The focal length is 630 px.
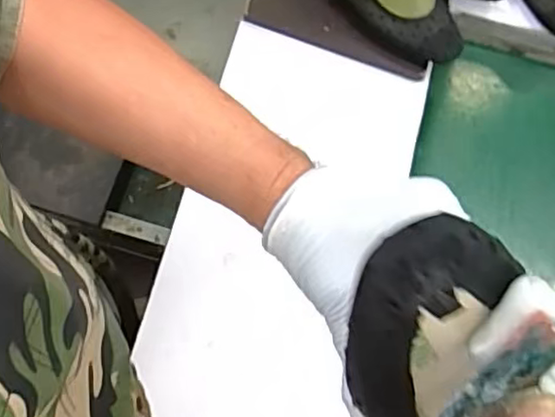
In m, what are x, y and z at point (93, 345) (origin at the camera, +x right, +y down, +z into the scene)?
(-0.098, 0.073, 0.330)

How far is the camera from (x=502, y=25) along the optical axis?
34.78 inches

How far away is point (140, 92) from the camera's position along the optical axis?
364 millimetres

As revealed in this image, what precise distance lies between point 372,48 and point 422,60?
62 millimetres

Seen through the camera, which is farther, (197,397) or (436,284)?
(197,397)

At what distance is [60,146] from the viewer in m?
1.17

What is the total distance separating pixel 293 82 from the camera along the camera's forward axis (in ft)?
2.77

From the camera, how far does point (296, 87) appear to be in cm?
84.8

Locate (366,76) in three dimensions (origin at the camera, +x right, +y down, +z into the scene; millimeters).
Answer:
(110, -168, 828)

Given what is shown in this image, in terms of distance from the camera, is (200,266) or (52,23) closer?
(52,23)

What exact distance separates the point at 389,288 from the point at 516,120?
0.75 meters

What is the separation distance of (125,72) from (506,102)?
2.214 feet

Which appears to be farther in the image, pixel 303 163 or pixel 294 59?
pixel 294 59

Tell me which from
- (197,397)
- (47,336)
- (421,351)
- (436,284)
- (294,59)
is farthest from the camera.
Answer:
(294,59)

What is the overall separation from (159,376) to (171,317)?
6.4 cm

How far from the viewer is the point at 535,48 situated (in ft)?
2.98

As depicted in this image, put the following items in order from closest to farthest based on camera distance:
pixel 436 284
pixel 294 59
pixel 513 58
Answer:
pixel 436 284 < pixel 294 59 < pixel 513 58

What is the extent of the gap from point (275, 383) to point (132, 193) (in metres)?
0.73

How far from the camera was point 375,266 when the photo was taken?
22.2 centimetres

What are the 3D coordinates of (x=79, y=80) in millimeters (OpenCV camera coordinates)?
(-116, -75, 359)

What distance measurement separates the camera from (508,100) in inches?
35.83

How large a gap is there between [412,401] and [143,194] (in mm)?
1082

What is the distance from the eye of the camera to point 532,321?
0.737ft
